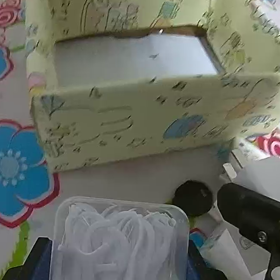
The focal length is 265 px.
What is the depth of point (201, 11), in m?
0.239
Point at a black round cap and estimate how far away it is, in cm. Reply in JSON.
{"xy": [191, 198], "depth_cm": 20.9}
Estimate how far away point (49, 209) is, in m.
0.200
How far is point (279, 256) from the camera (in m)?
0.066
